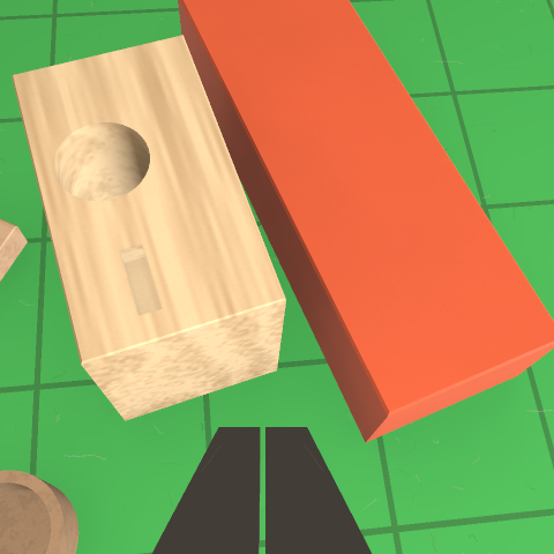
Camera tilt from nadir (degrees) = 25
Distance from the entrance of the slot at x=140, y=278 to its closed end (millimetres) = 8
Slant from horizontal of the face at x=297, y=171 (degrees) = 0
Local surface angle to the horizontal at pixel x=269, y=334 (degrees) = 90
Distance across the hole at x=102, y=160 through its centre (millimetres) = 26
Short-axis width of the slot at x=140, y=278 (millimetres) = 6
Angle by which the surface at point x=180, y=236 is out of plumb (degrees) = 90
